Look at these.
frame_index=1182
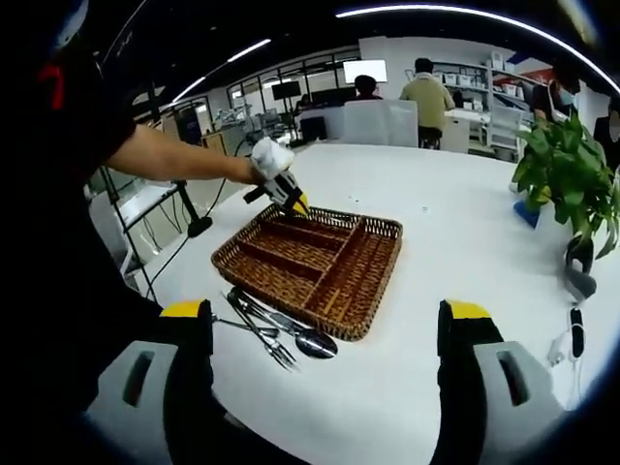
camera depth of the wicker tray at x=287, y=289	37 centimeters
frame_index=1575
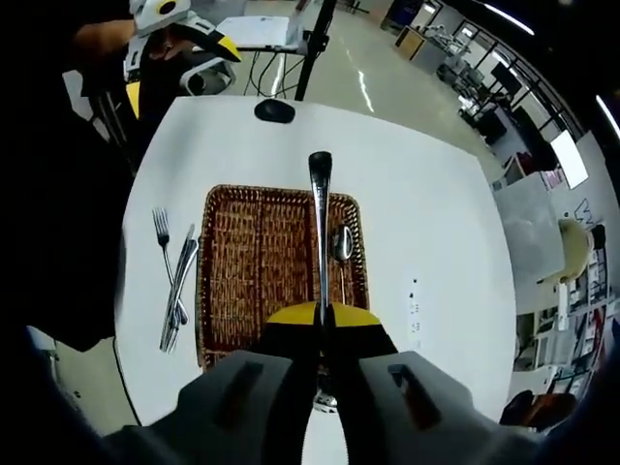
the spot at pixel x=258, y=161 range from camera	39 centimeters
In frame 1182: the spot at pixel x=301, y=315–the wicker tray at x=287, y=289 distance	9 centimeters
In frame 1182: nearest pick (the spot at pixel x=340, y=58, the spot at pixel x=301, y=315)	The spot at pixel x=301, y=315
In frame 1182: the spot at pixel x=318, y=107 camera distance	422 centimeters
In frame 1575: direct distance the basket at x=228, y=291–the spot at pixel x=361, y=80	280 centimeters
